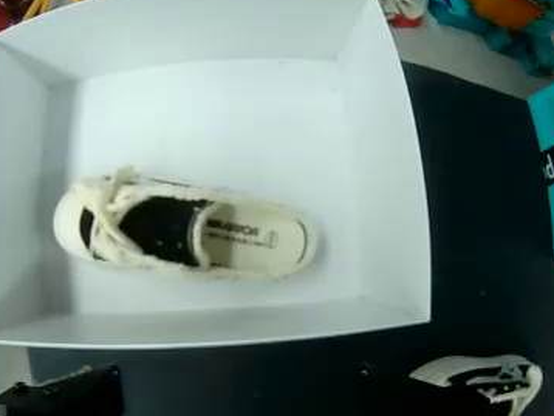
> Judge whether pixel (494, 333) lies more than 16 centimetres away from the camera. Yes or no?
yes
> Please tell me the depth of the shoebox located at (197, 79) as seen from the camera. (Unit: centimetres) Round it.
around 36 centimetres
> Say which is more distant from the camera: pixel (327, 16) or pixel (126, 119).
pixel (126, 119)
> Pixel (36, 371) is how far from the camera (centimetres)? Round it.
around 28 centimetres
> camera to pixel (50, 90) distance pls
(Unit: centimetres) Round it.
around 33 centimetres
